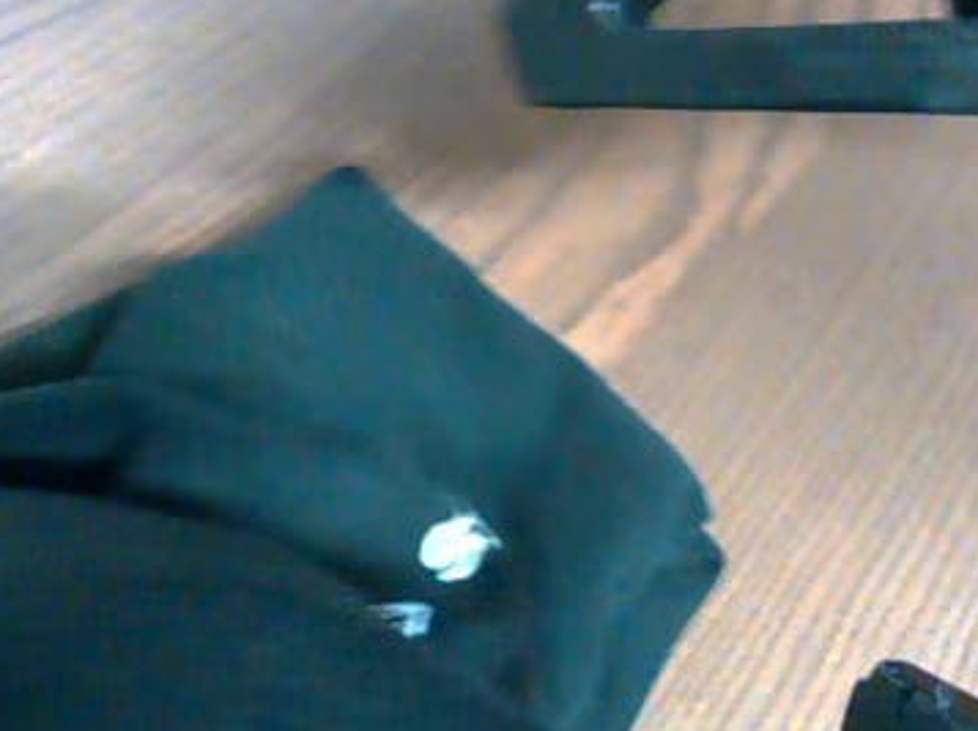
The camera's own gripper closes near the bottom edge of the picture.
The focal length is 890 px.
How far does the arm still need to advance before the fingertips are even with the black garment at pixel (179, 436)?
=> 10.4 cm
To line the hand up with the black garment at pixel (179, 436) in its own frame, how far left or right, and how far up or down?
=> Left 5.6 cm, down 2.3 cm
